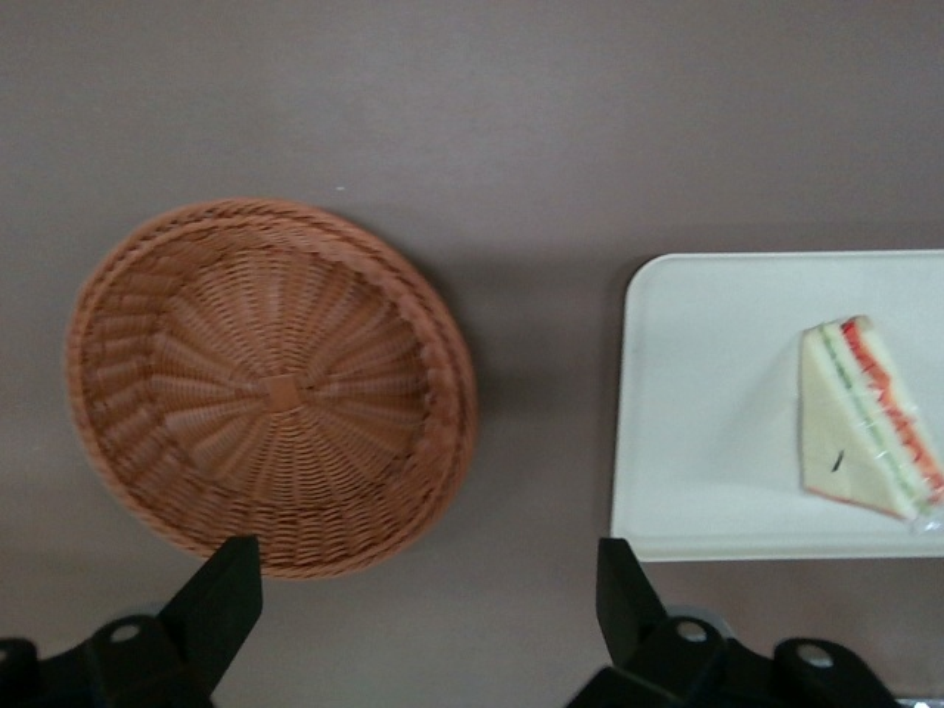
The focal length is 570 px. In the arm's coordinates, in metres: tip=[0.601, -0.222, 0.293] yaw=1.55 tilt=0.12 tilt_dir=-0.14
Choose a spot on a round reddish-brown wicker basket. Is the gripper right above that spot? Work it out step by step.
Round reddish-brown wicker basket: at (273, 384)
Spot straight below the gripper: (460, 342)
Offset right in the image ≈ -0.148 m
Offset up in the image ≈ -0.044 m
Image right, in the arm's axes = (cos(yaw), sin(yaw)) = (cos(1.55), sin(1.55)) = (0.021, 1.000)
Image up, in the arm's axes = (-sin(yaw), cos(yaw)) = (-1.000, 0.021)
Move = offset right × image right + offset up × image up = -0.148 × (0.021, 1.000) + (-0.044) × (-1.000, 0.021) = (0.041, -0.149) m
New position = tip + move = (0.601, -0.222) + (0.041, -0.149) = (0.642, -0.371) m
Length of the move = √(0.041² + (-0.149)²) = 0.155 m
Lined up (within 0.02 m)? 0.155 ≥ 0.02, so no
